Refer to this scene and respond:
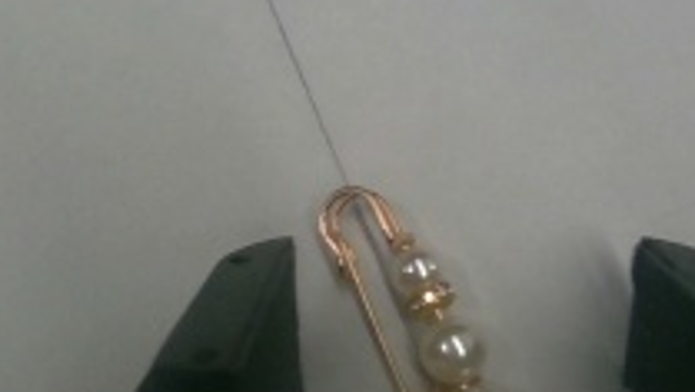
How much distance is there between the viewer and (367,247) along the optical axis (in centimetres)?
11.3

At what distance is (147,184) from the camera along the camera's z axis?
0.390ft

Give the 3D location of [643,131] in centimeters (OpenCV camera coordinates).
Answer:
(4.8, -1.0, 11.5)

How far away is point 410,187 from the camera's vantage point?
0.115m

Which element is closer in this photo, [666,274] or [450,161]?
[666,274]

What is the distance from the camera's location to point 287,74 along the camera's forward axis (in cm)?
12.3

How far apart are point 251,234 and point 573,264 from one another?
0.050 m

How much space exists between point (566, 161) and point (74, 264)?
7.9cm

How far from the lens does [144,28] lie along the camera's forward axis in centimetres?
12.8

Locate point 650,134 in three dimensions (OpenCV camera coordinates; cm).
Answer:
(4.9, -1.0, 11.5)

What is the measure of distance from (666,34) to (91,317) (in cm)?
10.4

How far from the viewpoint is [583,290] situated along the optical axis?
0.353 ft

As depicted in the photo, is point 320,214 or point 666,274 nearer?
point 666,274

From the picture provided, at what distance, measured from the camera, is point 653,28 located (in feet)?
0.395

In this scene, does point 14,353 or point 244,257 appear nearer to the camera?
point 244,257

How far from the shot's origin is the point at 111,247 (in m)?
0.116

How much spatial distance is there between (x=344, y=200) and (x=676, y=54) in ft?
0.198

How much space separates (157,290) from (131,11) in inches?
1.94

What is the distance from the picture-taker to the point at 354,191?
114 millimetres

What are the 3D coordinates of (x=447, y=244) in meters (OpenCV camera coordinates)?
(0.016, 0.008, 0.112)
